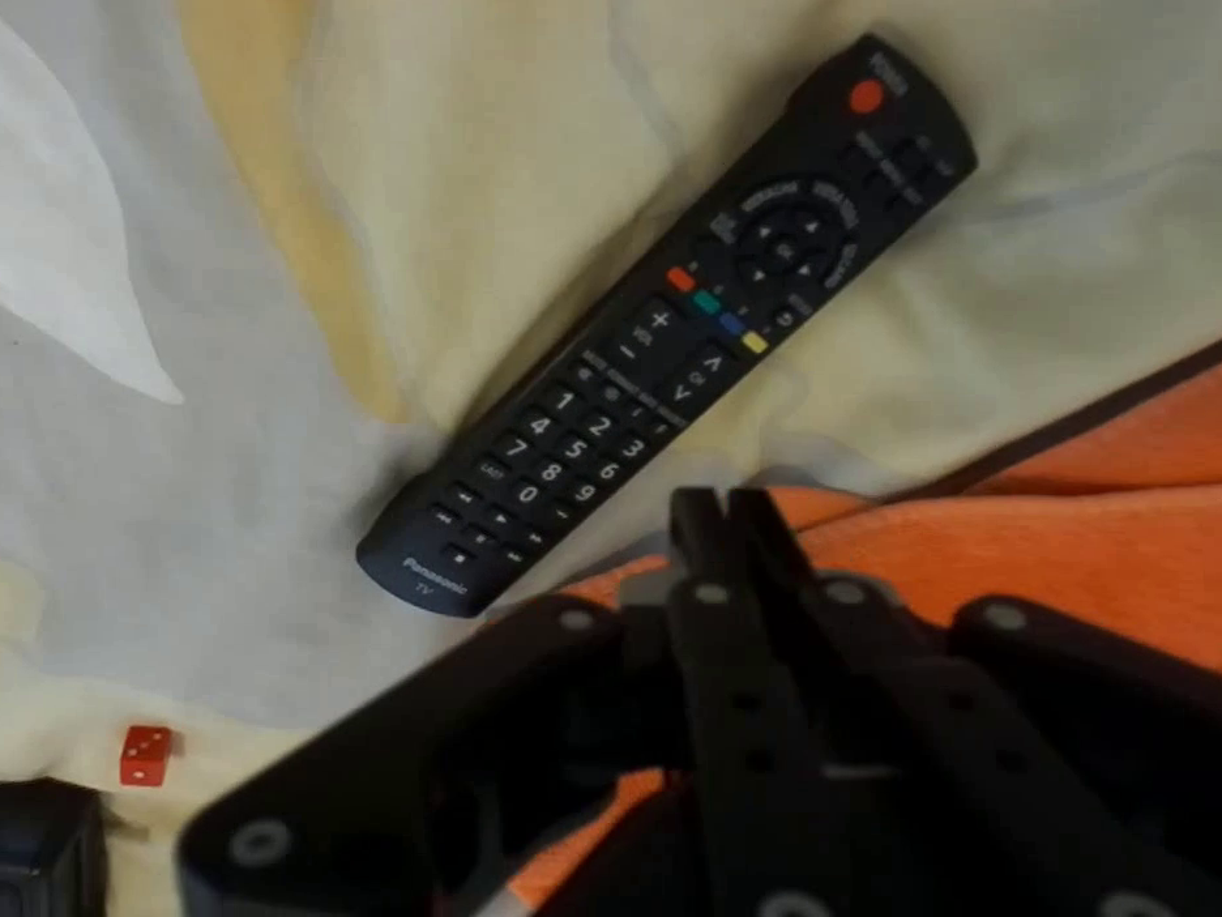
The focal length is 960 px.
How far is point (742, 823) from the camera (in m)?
0.08
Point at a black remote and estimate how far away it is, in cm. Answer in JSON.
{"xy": [603, 382], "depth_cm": 27.5}
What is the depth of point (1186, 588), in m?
0.28
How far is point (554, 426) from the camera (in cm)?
28.1
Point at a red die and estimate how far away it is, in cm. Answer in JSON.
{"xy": [144, 754], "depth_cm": 35.2}
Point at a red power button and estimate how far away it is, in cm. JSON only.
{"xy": [866, 96], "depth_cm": 23.4}
